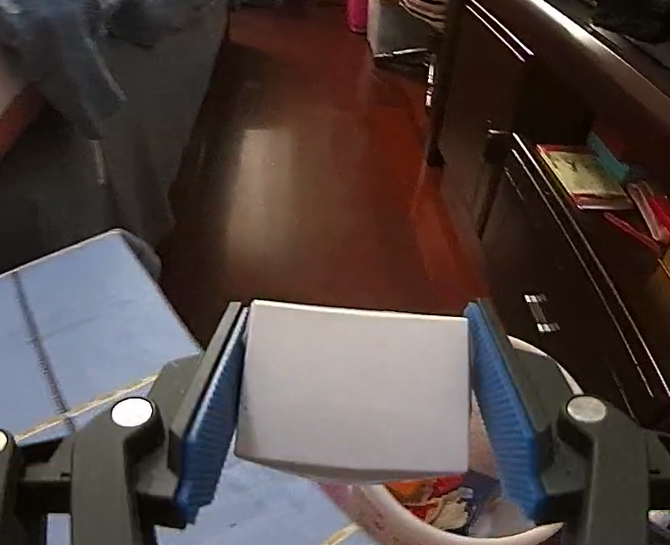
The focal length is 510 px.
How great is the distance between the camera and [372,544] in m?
0.262

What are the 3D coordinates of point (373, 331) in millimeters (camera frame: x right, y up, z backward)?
(8, -13, -112)

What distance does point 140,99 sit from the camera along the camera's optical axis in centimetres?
72.7

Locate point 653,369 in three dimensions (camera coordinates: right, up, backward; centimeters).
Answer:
(37.7, -13.2, -52.4)

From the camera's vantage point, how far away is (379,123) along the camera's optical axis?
1602 millimetres

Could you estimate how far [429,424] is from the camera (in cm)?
10.4

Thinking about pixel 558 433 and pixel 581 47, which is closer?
pixel 558 433

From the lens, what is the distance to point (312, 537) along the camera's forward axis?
0.262 meters

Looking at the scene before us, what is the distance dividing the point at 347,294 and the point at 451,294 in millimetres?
225

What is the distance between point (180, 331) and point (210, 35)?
3.930 ft

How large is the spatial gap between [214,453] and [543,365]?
0.061m

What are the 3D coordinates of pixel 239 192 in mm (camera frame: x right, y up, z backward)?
(-245, 200, -1285)

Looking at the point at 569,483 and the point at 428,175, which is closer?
the point at 569,483

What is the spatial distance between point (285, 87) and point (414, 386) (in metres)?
1.763

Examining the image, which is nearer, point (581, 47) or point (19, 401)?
point (19, 401)

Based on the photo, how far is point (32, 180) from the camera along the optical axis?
0.443 metres

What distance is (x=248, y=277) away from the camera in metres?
1.086

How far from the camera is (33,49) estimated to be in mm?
356

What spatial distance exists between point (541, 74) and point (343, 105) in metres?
0.959

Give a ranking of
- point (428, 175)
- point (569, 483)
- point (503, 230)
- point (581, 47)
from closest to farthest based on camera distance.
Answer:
point (569, 483) → point (581, 47) → point (503, 230) → point (428, 175)

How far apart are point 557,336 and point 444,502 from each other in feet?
1.156

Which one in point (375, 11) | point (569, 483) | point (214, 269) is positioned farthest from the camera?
point (375, 11)

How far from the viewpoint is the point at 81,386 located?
0.313 meters
